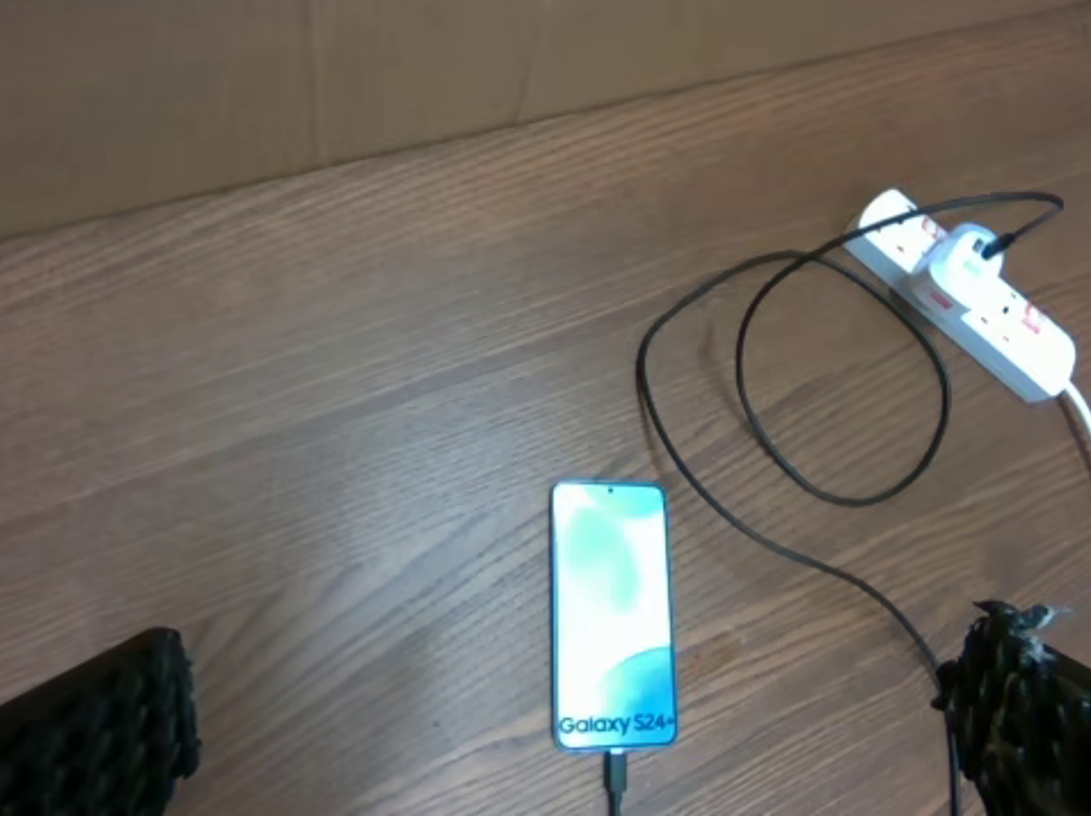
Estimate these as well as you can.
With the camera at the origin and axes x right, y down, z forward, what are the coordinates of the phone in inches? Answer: (1.4, 6.5, 17.5)
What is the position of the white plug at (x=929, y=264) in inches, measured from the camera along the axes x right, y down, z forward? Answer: (10.9, -4.1, 21.5)
